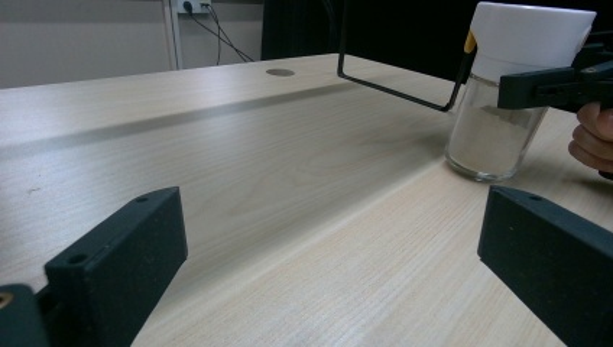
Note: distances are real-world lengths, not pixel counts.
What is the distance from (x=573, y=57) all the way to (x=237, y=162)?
25.3cm

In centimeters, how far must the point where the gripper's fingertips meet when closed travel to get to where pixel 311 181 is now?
13.0

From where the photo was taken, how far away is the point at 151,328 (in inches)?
5.06

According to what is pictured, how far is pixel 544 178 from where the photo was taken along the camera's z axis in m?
0.283

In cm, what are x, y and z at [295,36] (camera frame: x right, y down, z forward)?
(-4.0, -60.2, 138.4)

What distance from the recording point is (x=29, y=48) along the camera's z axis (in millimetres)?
1191

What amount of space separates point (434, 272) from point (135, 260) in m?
0.153

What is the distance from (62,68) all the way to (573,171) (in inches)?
65.18

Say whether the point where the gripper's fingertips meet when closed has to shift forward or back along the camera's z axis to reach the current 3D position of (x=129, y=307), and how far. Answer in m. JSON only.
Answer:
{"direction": "back", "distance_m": 0.046}

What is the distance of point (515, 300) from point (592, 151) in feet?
0.609

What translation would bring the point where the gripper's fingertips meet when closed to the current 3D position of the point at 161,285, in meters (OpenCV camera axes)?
(-0.047, 0.022, -0.034)

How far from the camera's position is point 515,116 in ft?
0.739

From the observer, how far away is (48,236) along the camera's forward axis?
0.168 metres

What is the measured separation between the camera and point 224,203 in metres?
0.208

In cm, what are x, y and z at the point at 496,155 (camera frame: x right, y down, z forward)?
(14.9, -1.3, 24.2)

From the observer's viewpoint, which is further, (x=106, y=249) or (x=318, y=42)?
(x=318, y=42)

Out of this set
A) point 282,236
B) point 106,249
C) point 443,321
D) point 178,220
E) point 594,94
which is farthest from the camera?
point 594,94

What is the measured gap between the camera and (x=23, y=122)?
289mm

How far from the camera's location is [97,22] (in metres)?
1.299

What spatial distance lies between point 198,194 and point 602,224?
29.3 cm

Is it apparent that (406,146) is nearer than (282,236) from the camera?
No

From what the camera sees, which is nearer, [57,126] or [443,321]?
[443,321]

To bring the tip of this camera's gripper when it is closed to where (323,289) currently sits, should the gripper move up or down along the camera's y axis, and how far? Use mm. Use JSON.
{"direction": "down", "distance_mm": 51}

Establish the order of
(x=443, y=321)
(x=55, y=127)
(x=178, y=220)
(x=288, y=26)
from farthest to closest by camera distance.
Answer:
(x=288, y=26)
(x=55, y=127)
(x=443, y=321)
(x=178, y=220)

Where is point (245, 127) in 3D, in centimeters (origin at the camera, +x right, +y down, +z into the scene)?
(-6.1, -4.6, 32.0)

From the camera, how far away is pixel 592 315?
61 millimetres

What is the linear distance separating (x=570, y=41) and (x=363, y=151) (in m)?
0.164
